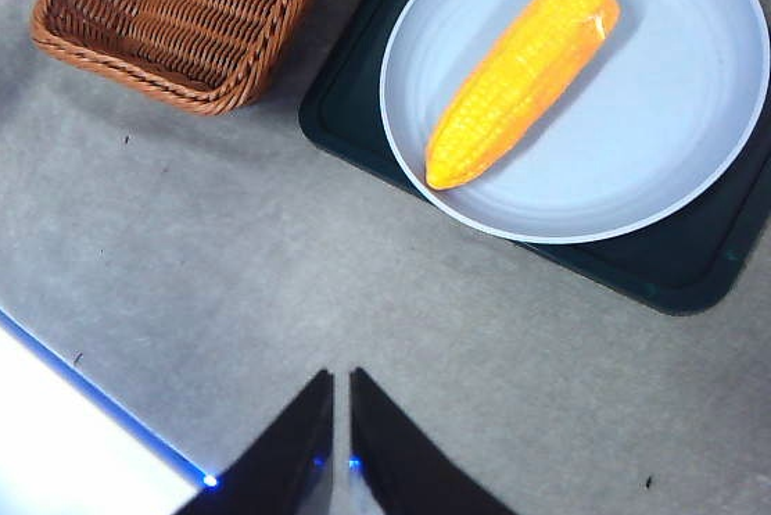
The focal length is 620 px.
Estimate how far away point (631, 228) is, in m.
0.311
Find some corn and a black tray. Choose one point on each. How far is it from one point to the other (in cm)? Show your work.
Corn: at (522, 78), depth ≈ 32.7 cm
Black tray: at (662, 274), depth ≈ 32.1 cm
Gap across the image ≈ 12.3 cm
Depth gap = 32.7 - 32.1 = 0.6 cm
Total distance = √(gap across the image² + depth gap²) = √(12.3² + 0.6²) = 12.3 cm
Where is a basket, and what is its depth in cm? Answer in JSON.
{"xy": [146, 38], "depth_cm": 47.0}
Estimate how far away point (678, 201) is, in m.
0.306
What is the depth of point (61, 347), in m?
0.430
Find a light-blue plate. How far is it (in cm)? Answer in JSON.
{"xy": [702, 88], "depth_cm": 33.5}
